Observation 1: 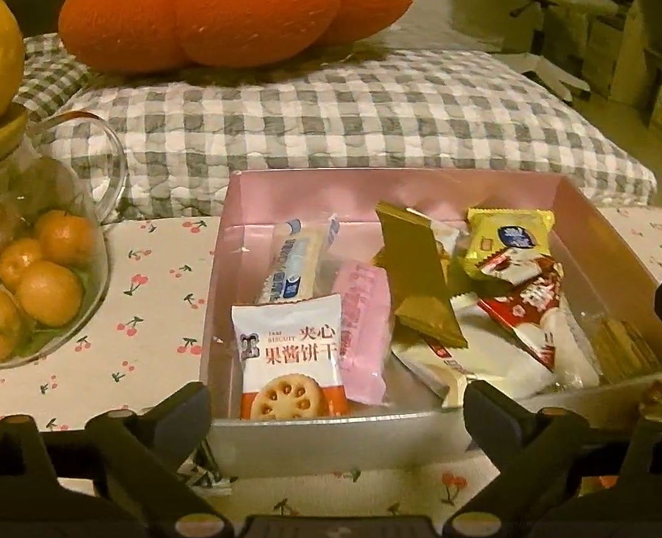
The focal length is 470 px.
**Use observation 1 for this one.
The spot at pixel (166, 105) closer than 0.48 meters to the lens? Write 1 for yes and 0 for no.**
1

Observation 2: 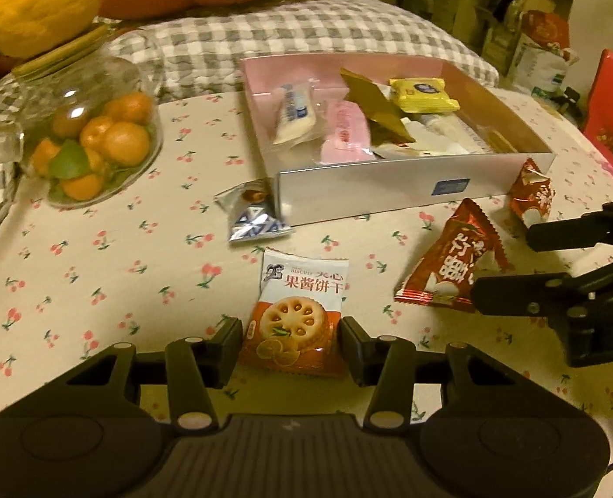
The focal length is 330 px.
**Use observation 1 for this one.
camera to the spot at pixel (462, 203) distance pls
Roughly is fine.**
0.34 meters

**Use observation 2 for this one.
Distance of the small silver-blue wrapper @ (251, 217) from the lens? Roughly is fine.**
0.19 meters

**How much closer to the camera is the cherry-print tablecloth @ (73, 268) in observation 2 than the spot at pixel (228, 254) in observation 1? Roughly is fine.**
0.08 meters

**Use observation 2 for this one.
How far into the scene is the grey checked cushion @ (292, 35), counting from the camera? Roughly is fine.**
0.32 meters

